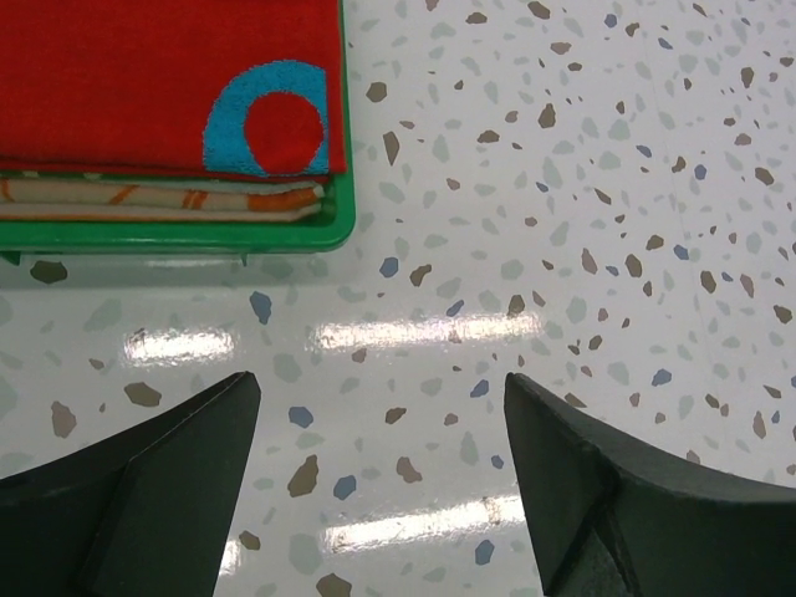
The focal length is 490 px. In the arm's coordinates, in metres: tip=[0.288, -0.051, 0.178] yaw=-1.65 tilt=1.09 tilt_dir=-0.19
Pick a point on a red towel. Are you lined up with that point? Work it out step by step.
Red towel: pixel (151, 75)
Where the gripper would land if it went straight down: (335, 401)
Offset right in the image ≈ -0.105 m
Offset up in the image ≈ 0.157 m
Image right, in the arm's axes = (cos(yaw), sin(yaw)) = (cos(-1.65), sin(-1.65)) = (-0.079, -0.997)
Image up, in the arm's axes = (-sin(yaw), cos(yaw)) = (0.997, -0.079)
Move = offset right * image right + offset up * image up = -0.105 * (-0.079, -0.997) + 0.157 * (0.997, -0.079) = (0.165, 0.092) m
Target = tip + move = (0.288, -0.051) + (0.165, 0.092) = (0.453, 0.041) m
Distance to move = sqrt(0.165^2 + 0.092^2) = 0.189 m
Lined up (within 0.02 m)? 0.189 >= 0.02, so no
